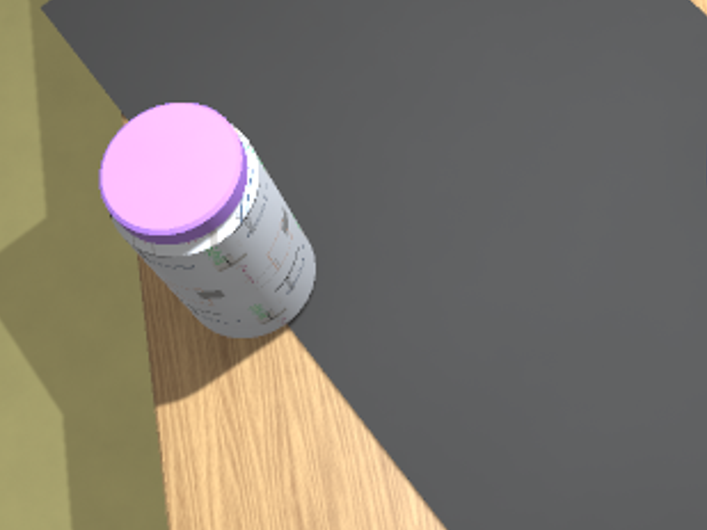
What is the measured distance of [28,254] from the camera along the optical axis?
162.5cm

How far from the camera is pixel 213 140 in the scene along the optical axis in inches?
24.68

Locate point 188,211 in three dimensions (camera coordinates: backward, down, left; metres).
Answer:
(-0.616, -0.025, 0.074)

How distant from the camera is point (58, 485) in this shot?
150.9 cm

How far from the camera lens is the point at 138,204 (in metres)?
0.62

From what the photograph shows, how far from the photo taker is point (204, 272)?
2.137 feet

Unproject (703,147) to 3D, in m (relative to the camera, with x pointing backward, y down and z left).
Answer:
(-0.731, -0.064, -0.192)

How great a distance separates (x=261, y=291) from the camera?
691mm

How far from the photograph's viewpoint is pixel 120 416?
1525 millimetres

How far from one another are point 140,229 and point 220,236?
3.7 centimetres

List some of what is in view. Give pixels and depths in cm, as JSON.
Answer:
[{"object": "jar", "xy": [207, 218], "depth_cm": 61.4}]

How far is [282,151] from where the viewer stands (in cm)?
78.4
